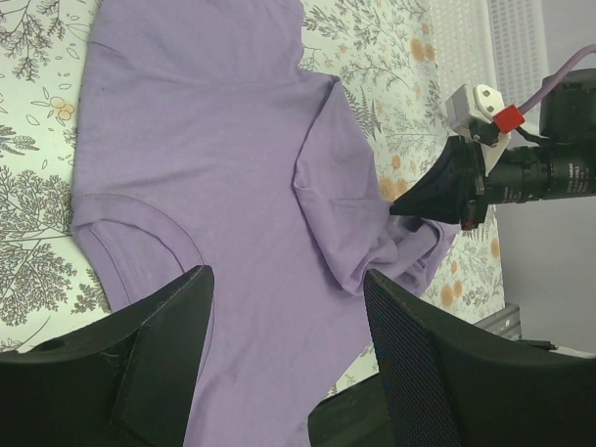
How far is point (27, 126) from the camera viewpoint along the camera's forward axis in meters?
0.265

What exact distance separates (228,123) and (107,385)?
33.5 cm

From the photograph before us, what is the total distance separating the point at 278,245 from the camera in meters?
0.404

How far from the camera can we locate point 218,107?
0.369 metres

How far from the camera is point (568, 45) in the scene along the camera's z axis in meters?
0.720

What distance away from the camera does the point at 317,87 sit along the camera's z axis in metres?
0.462

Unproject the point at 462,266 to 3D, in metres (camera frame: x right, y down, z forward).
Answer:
(0.287, 0.075, 0.674)

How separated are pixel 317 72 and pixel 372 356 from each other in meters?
0.362

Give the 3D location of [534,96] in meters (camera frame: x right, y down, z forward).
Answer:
(0.218, -0.117, 0.357)

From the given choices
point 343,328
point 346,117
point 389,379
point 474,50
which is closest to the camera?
point 389,379

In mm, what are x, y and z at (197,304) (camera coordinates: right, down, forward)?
(-34, 27, 126)

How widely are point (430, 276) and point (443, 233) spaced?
0.217ft

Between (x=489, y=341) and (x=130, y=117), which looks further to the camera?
(x=130, y=117)

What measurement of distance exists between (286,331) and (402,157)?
320mm

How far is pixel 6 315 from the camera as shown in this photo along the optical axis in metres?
0.247

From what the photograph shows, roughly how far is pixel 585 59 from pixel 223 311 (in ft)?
2.549

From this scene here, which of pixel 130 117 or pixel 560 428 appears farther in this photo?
pixel 130 117

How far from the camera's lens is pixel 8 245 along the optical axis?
0.824 ft

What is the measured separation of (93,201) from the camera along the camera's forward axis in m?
0.284

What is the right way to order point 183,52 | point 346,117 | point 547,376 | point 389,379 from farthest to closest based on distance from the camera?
point 346,117 → point 183,52 → point 389,379 → point 547,376

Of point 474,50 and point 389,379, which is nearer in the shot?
point 389,379

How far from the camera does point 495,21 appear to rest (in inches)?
30.35

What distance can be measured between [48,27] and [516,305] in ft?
2.943
